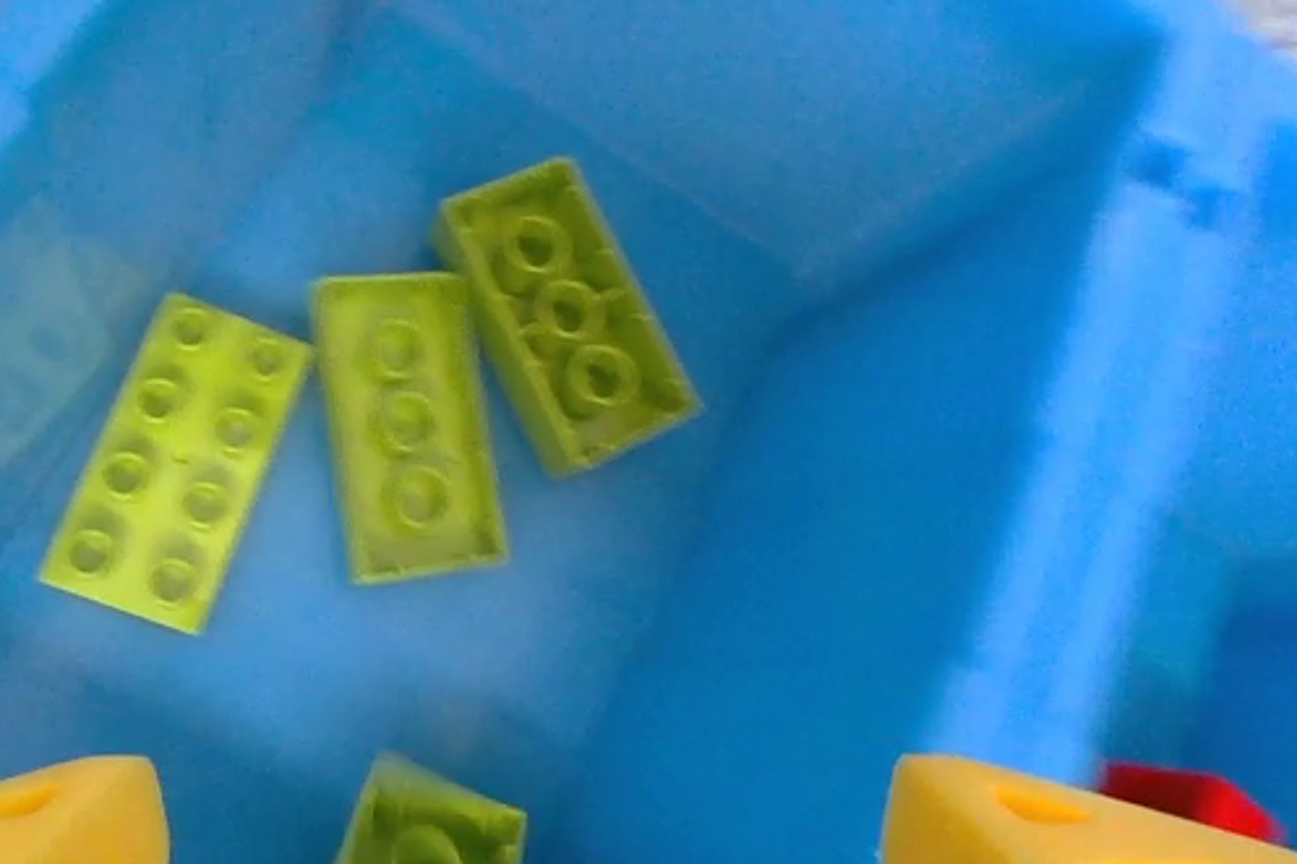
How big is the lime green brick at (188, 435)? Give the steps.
Physical size: about 6.2 cm
Opposite edges: (117, 606), (238, 317)
Size in pixels = sqrt((238 - 117)^2 + (606 - 317)^2) = 313 px
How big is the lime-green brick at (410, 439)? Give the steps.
Physical size: about 6.3 cm
Opposite edges: (385, 278), (432, 572)
Size in pixels = sqrt((432 - 385)^2 + (572 - 278)^2) = 298 px
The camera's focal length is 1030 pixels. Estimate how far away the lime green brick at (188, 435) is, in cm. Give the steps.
Distance from the camera = focal length * physical size / size in pixels = 1030 * 6.2 / 313 = 20.4 cm
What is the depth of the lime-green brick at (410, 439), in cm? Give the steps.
Distance from the camera = focal length * physical size / size in pixels = 1030 * 6.3 / 298 = 21.8 cm
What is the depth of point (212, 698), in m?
0.205
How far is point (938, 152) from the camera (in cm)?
20.1
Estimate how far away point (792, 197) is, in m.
0.234
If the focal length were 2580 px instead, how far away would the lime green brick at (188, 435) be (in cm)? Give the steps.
Distance from the camera = focal length * physical size / size in pixels = 2580 * 6.2 / 313 = 51.1 cm
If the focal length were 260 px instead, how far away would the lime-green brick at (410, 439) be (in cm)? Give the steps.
Distance from the camera = focal length * physical size / size in pixels = 260 * 6.3 / 298 = 5.5 cm
